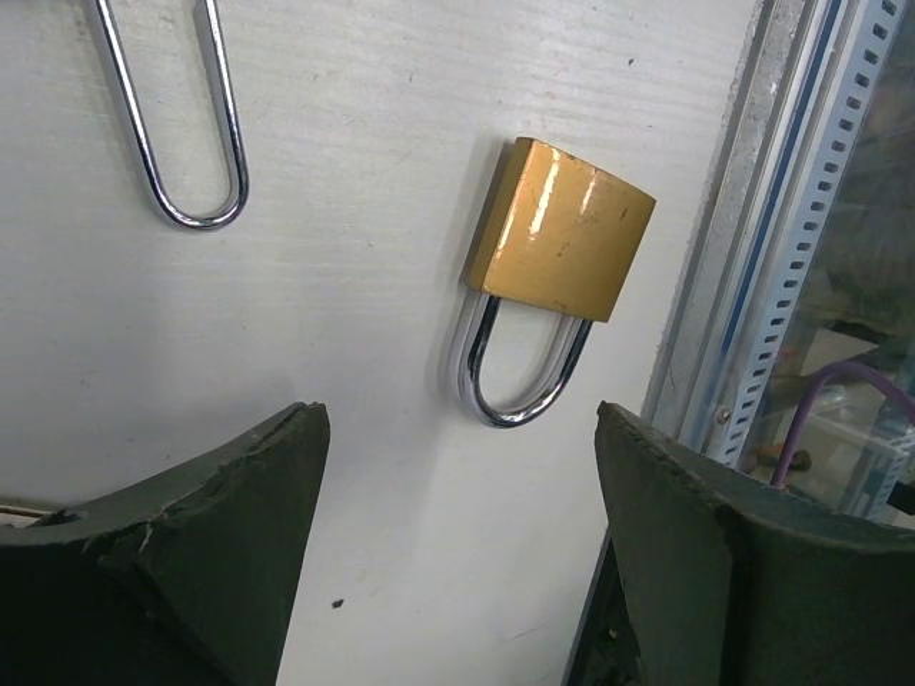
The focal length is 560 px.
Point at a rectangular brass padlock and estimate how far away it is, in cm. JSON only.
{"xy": [566, 222], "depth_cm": 18.5}
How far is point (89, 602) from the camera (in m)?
0.06
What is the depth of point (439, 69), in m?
0.16
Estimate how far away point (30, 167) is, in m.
0.12
